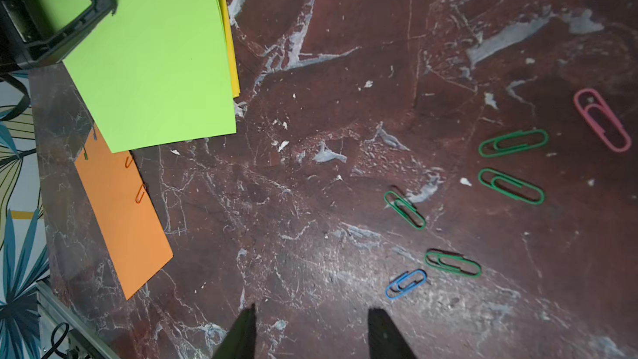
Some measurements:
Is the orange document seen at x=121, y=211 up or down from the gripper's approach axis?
down

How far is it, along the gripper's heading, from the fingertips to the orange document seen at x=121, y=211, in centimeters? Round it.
25

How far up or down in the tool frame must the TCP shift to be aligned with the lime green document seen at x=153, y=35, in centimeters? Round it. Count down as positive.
-6

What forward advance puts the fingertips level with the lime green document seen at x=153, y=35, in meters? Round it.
0.20

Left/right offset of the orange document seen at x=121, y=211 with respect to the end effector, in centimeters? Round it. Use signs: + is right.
-25

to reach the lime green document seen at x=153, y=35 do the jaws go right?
no

